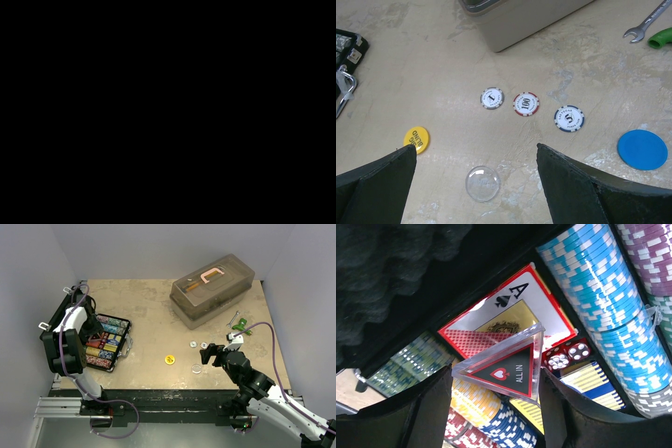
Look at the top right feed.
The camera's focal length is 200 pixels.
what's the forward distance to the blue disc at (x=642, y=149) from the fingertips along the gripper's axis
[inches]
2.2 in.
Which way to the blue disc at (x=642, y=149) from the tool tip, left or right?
Right.
